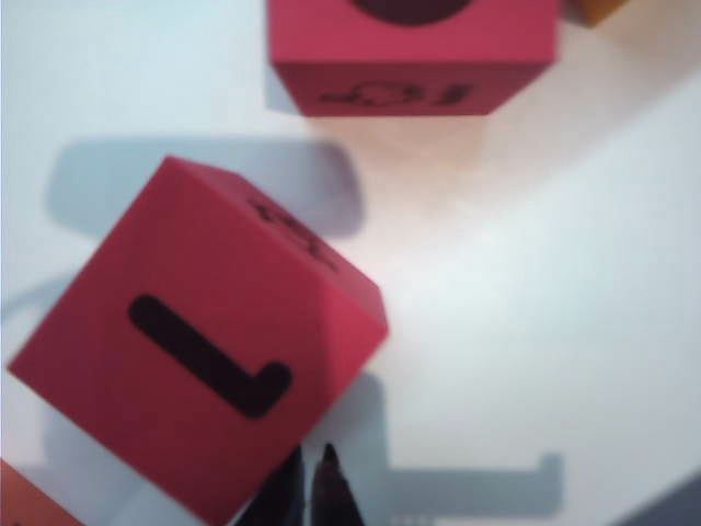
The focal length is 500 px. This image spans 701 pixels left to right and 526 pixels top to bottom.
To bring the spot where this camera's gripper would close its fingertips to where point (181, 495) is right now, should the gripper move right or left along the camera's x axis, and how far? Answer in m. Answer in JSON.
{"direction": "left", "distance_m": 0.023}

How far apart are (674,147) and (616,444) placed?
8.6 cm

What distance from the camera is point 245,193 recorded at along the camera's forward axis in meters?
0.111

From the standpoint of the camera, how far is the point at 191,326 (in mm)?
88

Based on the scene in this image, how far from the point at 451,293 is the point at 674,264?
0.204 ft

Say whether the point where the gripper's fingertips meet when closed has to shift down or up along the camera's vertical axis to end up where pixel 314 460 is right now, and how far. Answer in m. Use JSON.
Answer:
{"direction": "down", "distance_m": 0.020}

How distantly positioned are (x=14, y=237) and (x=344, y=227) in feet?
0.308

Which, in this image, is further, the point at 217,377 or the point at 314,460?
the point at 314,460

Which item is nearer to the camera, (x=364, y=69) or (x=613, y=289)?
(x=364, y=69)

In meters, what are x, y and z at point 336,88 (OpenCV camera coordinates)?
(-0.005, -0.037, 0.104)

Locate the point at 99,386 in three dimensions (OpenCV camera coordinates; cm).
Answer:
(-4.6, 2.2, 8.9)

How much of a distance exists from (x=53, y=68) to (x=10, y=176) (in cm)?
3.3

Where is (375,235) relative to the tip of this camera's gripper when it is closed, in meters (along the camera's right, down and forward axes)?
(0.014, -0.046, 0.045)

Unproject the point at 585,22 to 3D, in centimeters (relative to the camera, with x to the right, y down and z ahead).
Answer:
(6.0, -6.5, 13.3)

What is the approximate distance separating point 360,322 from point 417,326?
5.7 cm

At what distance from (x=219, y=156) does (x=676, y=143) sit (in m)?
0.125

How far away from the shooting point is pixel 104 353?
0.088 metres

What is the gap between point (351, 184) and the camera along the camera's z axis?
0.455 feet

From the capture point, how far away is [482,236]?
140 mm

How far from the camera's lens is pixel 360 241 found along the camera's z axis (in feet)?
0.460

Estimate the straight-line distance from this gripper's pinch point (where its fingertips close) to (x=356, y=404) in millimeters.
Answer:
51

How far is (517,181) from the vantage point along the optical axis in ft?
0.452

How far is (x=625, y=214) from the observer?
138 mm

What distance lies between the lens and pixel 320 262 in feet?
0.330

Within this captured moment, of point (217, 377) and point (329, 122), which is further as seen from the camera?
point (329, 122)
